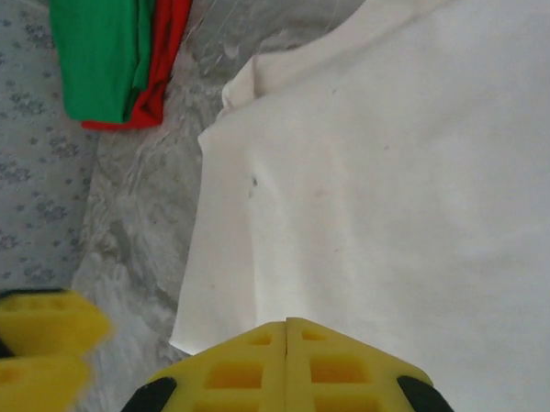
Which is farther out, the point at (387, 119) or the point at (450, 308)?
point at (387, 119)
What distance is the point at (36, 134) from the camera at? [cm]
61.4
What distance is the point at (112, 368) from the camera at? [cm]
46.1
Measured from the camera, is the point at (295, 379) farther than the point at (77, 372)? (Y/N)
N
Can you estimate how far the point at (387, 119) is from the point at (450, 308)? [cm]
10.4
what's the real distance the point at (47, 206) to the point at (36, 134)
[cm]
12.6
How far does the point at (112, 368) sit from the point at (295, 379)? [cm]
48.4
